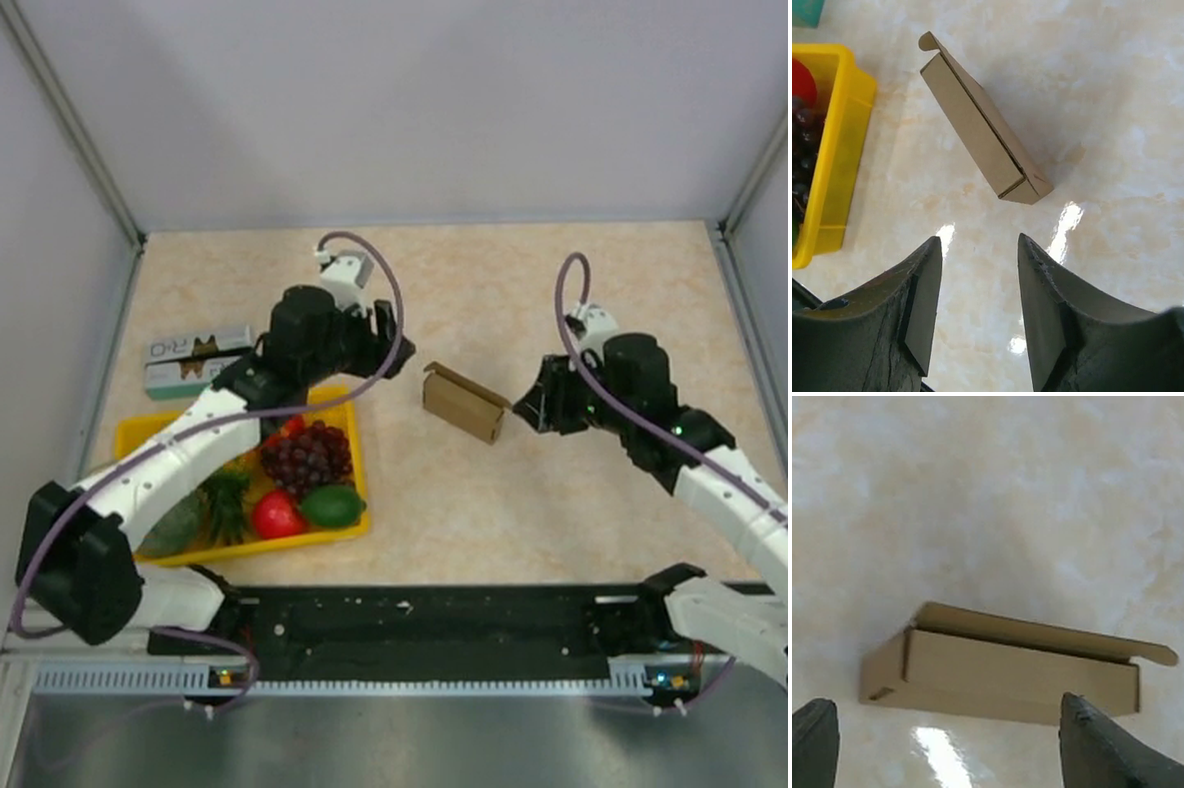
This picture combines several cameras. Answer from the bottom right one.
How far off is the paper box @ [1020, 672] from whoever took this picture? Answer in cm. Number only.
29.4
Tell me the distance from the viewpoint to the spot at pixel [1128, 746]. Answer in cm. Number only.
10.8
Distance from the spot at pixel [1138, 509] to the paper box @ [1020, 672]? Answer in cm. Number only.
22.4
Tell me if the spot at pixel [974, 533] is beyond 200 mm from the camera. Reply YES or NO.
YES
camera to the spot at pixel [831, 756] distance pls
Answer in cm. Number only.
13.4
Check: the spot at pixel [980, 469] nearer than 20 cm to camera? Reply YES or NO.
NO
